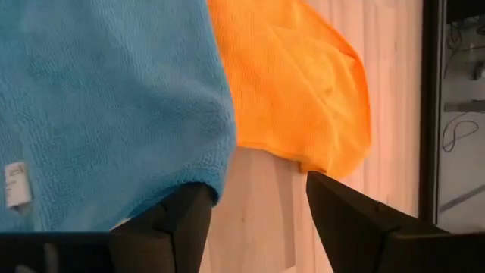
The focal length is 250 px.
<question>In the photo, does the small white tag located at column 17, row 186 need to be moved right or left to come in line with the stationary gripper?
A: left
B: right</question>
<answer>B</answer>
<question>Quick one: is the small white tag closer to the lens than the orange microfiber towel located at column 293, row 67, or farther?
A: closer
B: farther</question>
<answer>A</answer>
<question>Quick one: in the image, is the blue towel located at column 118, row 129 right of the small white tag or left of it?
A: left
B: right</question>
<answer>B</answer>
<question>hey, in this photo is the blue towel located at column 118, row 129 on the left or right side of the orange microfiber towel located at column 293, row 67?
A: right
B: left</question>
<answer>B</answer>
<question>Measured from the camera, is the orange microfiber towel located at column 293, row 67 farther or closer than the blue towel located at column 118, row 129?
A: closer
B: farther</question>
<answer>B</answer>
